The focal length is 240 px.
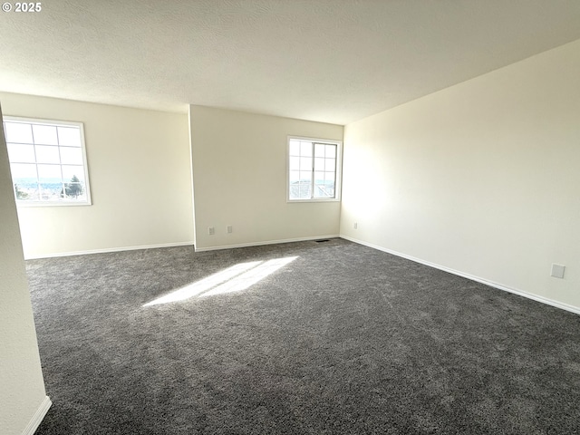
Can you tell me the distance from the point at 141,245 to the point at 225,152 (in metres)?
2.33

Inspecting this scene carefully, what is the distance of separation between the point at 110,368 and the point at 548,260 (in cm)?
402

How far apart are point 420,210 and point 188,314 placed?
3471 millimetres

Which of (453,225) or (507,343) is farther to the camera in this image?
(453,225)

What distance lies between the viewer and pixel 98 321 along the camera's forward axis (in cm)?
218

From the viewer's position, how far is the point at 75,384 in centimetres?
149

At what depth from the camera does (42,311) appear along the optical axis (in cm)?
234

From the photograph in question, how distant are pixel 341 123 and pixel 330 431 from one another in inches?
202

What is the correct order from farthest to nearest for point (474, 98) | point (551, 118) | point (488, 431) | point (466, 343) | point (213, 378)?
1. point (474, 98)
2. point (551, 118)
3. point (466, 343)
4. point (213, 378)
5. point (488, 431)

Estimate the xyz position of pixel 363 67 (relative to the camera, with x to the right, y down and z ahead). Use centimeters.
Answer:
(82, -166, 268)

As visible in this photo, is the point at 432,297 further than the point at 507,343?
Yes

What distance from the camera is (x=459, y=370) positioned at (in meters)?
1.63

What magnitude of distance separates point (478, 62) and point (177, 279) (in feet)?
14.1

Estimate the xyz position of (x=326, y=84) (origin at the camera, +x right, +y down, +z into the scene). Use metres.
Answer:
(0.48, -1.72, 3.14)

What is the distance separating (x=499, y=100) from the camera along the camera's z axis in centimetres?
278

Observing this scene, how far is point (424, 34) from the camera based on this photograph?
6.87 ft

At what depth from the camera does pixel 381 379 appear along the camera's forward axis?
155 cm

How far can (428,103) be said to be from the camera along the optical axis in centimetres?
354

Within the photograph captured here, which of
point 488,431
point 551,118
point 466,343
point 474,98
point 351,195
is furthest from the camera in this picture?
point 351,195

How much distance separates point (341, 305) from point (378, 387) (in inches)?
39.6

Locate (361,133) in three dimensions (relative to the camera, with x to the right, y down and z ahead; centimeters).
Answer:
(143, -168, 486)

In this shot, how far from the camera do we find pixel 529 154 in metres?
2.59

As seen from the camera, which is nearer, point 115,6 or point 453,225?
point 115,6
